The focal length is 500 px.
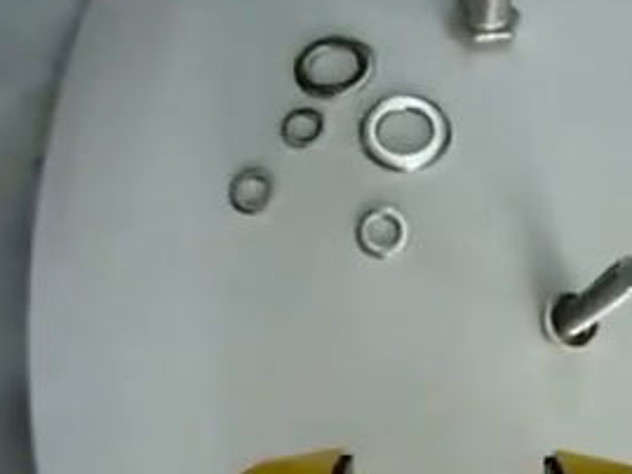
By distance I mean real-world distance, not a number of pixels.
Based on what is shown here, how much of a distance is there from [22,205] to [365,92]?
0.596 feet

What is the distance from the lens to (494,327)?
6.25 inches

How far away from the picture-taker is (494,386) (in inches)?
5.97

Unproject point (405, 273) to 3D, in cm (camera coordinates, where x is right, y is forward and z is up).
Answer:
(3.1, 17.2, -1.3)

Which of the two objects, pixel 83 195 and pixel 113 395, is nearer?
pixel 113 395

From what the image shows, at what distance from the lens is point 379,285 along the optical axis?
0.172m

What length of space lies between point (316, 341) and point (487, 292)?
2.44 inches

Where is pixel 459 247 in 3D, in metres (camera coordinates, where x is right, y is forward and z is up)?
(0.051, 0.172, -0.004)

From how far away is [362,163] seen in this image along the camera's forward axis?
19.2 cm

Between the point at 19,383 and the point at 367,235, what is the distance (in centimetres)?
17.2

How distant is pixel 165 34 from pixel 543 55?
19.2 centimetres

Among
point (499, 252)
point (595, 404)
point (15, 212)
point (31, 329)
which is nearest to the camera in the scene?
point (595, 404)

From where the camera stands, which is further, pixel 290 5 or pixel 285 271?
pixel 290 5

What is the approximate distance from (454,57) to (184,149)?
125 mm

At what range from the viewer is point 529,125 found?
7.26 inches

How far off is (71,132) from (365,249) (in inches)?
6.57

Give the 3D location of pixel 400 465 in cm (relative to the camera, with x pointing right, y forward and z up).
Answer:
(2.5, 14.8, -7.5)

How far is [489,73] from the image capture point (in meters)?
0.197

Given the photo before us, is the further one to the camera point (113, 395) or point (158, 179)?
point (158, 179)

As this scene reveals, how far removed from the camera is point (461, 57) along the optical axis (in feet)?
0.666

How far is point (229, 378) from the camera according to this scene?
0.561ft

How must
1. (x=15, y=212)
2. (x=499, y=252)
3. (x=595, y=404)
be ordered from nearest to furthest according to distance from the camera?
(x=595, y=404) → (x=499, y=252) → (x=15, y=212)

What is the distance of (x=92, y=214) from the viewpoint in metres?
0.210
